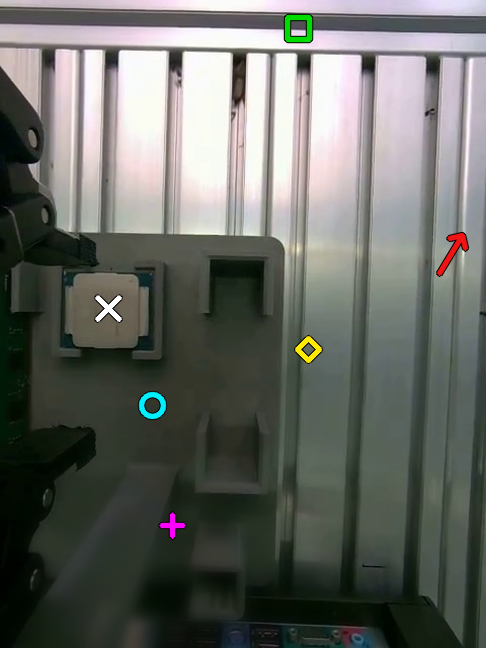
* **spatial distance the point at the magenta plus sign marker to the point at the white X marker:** 5.5 in.
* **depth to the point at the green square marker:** 9.6 in.
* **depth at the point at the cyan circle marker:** 9.7 in.
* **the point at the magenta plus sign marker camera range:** 9.8 in.
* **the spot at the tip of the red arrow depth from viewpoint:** 9.7 in.
